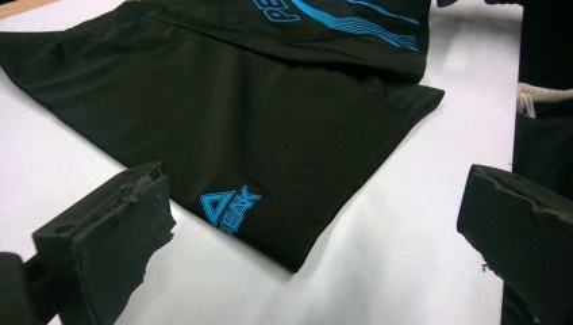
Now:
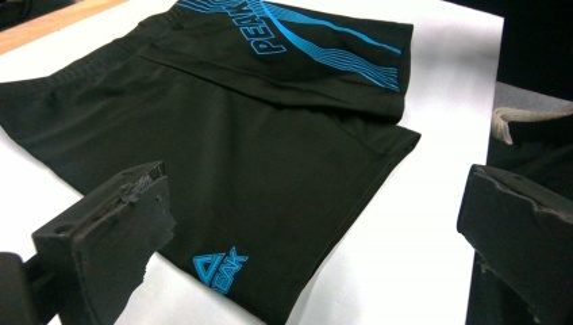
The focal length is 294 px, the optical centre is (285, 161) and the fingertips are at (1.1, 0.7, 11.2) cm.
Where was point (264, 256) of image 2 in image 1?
[277, 197]
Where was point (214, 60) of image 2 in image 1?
[226, 24]
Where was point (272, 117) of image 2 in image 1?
[286, 73]
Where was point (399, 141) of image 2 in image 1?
[421, 98]
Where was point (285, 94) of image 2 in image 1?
[300, 51]
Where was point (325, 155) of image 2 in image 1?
[341, 109]
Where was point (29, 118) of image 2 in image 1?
[33, 66]
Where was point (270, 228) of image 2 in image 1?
[285, 171]
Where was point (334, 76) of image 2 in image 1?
[351, 37]
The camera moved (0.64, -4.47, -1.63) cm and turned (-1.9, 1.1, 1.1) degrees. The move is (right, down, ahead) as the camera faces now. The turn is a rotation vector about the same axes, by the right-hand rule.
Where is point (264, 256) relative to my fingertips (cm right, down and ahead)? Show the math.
Match in image 1: (277, 197)
Lens distortion: small
Corrected for the turn = (277, 197) rotated by (1.9, -1.1, -1.1) degrees = (272, 187)
Shift in y = 187 - 256 = -69 px
Pixels from centre = 187 - 161 = 26 px
Depth = (focal length * move down - pixels from centre * move ahead) / shift = (294 * (-4.47) - 26 * (-1.63)) / (-69) = (-1314.18 - (-42.38)) / (-69) = -1271.8 / (-69) = 18.4 cm
Right of the camera = (x - centre x) * depth / focal length = (264 - 285) * 18.4 / 294 = -1.3 cm
Down from the camera = (y - centre y) * depth / focal length = (256 - 161) * 18.4 / 294 = 5.9 cm
From the fingertips = (right, down, depth) - fingertips = (-1.3, 5.9, 18.4) - (1.1, 0.7, 11.2) = (-2.4, 5.2, 7.2) cm
Would closing now pinch that exact spot? no
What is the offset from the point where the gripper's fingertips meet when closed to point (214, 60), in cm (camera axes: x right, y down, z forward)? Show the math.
Match in image 1: (226, 24)
Lens distortion: small
Corrected for the turn = (226, 24) rotated by (1.9, -1.1, -1.1) degrees = (216, 13)
Shift in y = 13 - 60 = -47 px
Pixels from centre = 13 - 161 = -148 px
Depth = (focal length * move down - pixels from centre * move ahead) / shift = (294 * (-4.47) - (-148) * (-1.63)) / (-47) = (-1314.18 - 241.24) / (-47) = -1555.42 / (-47) = 33.1 cm
Right of the camera: about -8.0 cm
Down from the camera: about -11.5 cm
From the fingertips = (right, down, depth) - fingertips = (-8.0, -11.5, 33.1) - (1.1, 0.7, 11.2) = (-9.1, -12.2, 21.9) cm
Would closing now pinch that exact spot? no
